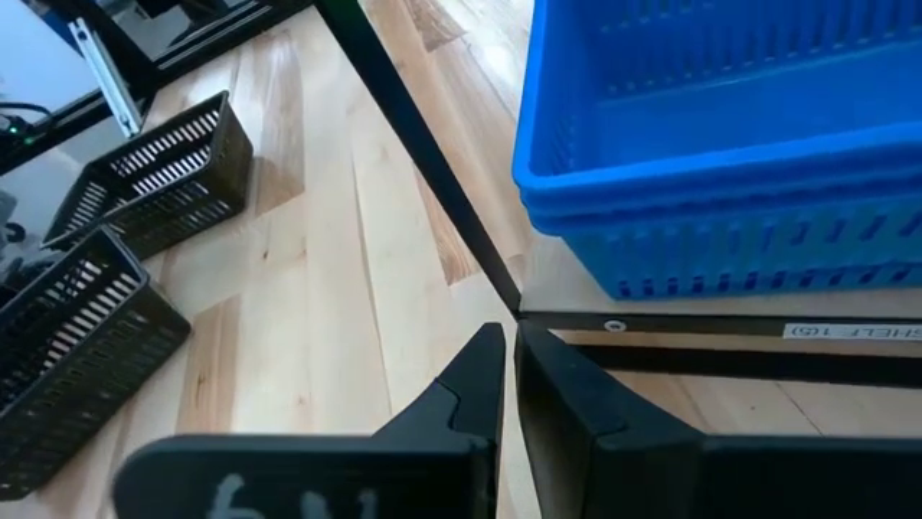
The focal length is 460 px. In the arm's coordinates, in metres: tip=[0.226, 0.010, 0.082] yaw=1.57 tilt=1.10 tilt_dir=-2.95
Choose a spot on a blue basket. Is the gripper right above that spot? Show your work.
Blue basket: at (718, 157)
Spot straight below the gripper: (578, 465)
Error right in the picture ≈ 0.054 m
Error up in the picture ≈ 0.024 m
Picture right, in the arm's axes = (cos(yaw), sin(yaw)) = (cos(1.57), sin(1.57)) = (0.001, 1.000)
Picture up, in the arm's axes = (-sin(yaw), cos(yaw)) = (-1.000, 0.001)
Move = error right × picture right + error up × picture up = 0.054 × (0.001, 1.000) + 0.024 × (-1.000, 0.001) = (-0.024, 0.054) m
Target = tip + move = (0.226, 0.010) + (-0.024, 0.054) = (0.202, 0.064) m
Length of the move = √((-0.024)² + 0.054²) = 0.059 m
Lined up (within 0.02 m)? 0.059 ≥ 0.02, so no
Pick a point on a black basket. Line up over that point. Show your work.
Black basket: at (162, 188)
Spot straight below the gripper: (578, 465)
Error right in the picture ≈ -0.270 m
Error up in the picture ≈ 0.213 m
Picture right, in the arm's axes = (cos(yaw), sin(yaw)) = (cos(1.57), sin(1.57)) = (0.001, 1.000)
Picture up, in the arm's axes = (-sin(yaw), cos(yaw)) = (-1.000, 0.001)
Move = error right × picture right + error up × picture up = -0.270 × (0.001, 1.000) + 0.213 × (-1.000, 0.001) = (-0.213, -0.270) m
Target = tip + move = (0.226, 0.010) + (-0.213, -0.270) = (0.013, -0.260) m
Length of the move = √((-0.213)² + (-0.270)²) = 0.344 m
Lined up to begin with (within 0.02 m)? 0.344 ≥ 0.02, so no
